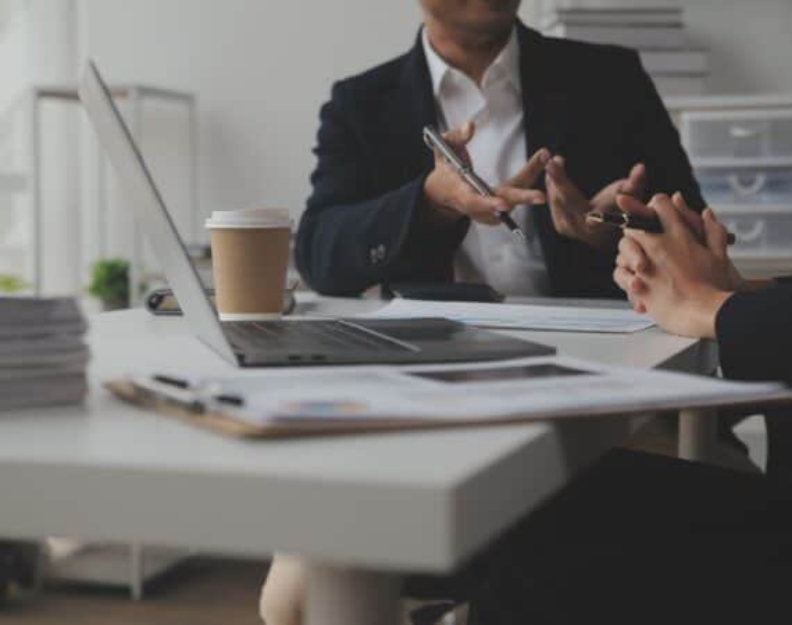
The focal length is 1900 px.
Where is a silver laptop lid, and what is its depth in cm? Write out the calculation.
Position in the image: (152, 211)
Edges: (88, 61), (232, 361)
Size in the image = √((232 − 88)² + (361 − 61)²) = 333 px
Physical size ≈ 17.7 cm
Depth = focal length × physical size / size in the image = 1900 × 17.7 / 333 = 101.0 cm
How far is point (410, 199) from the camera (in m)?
1.516
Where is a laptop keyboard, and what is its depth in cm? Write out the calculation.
Position in the image: (307, 336)
Edges: (227, 332), (411, 350)
Size in the image = √((411 − 227)² + (350 − 332)²) = 185 px
Physical size ≈ 10.2 cm
Depth = focal length × physical size / size in the image = 1900 × 10.2 / 185 = 104.8 cm
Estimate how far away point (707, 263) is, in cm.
120.8
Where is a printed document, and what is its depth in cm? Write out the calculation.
Position in the image: (464, 395)
Edges: (136, 384), (787, 389)
Size in the image = √((787 − 136)² + (389 − 384)²) = 651 px
Physical size ≈ 28.3 cm
Depth = focal length × physical size / size in the image = 1900 × 28.3 / 651 = 82.6 cm
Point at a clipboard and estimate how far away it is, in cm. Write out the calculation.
Position in the image: (261, 429)
Edges: (103, 385), (481, 424)
Size in the image = √((481 − 103)² + (424 − 385)²) = 380 px
Physical size ≈ 15.4 cm
Depth = focal length × physical size / size in the image = 1900 × 15.4 / 380 = 77.0 cm
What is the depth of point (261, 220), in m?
1.249
